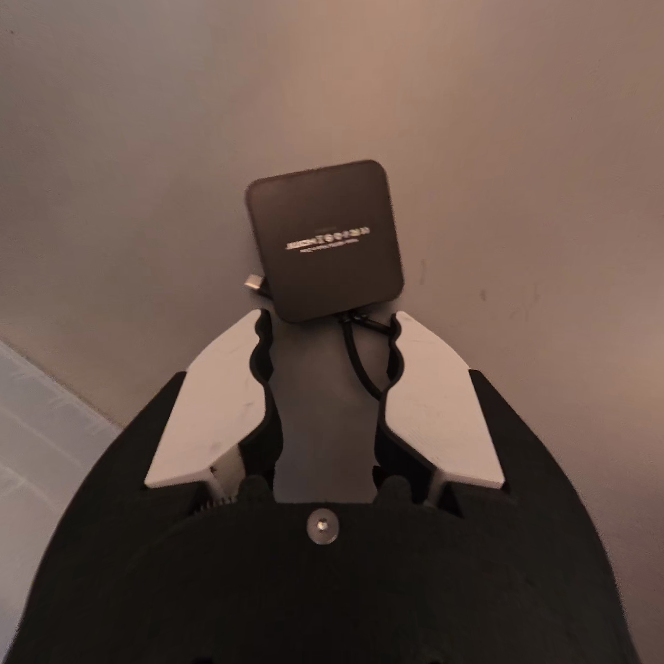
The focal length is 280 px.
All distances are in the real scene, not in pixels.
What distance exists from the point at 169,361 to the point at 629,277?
241 millimetres

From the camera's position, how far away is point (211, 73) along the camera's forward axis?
12.3 centimetres

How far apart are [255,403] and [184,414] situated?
0.018 m

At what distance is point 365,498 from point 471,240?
6.27 inches

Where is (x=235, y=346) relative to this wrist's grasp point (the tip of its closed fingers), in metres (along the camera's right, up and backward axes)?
(-0.034, -0.013, 0.043)

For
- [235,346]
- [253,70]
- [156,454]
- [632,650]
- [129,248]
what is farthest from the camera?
[129,248]

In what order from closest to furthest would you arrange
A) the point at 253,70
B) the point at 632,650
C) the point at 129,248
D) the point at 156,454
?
the point at 632,650 → the point at 156,454 → the point at 253,70 → the point at 129,248

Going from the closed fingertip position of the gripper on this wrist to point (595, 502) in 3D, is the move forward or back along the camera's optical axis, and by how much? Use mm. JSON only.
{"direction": "forward", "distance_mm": 20}

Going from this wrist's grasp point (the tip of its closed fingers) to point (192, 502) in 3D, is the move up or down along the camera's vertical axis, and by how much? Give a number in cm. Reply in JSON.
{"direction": "down", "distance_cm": 4.2}

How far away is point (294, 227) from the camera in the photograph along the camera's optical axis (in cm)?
11.6

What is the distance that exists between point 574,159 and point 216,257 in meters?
0.174

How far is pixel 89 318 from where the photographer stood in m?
0.154

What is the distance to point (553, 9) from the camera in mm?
113

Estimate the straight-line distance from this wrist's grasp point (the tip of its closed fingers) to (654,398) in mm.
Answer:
178

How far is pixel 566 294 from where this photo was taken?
5.47 inches

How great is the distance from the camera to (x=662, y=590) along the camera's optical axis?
0.579 ft

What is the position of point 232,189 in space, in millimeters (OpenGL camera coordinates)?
(-48, 69, -135)

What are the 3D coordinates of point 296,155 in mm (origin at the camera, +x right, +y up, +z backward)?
(-17, 82, -130)

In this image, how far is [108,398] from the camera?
16.5cm

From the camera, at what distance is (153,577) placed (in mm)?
43

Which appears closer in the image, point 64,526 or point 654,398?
point 64,526

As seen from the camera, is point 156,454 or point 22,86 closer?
point 156,454

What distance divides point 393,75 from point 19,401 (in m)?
0.235

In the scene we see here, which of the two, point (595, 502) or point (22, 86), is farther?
point (595, 502)

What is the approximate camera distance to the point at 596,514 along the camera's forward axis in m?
0.167

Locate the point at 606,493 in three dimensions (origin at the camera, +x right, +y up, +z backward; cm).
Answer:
(16.1, -9.4, -16.3)

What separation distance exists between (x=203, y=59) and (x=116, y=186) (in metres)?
0.071
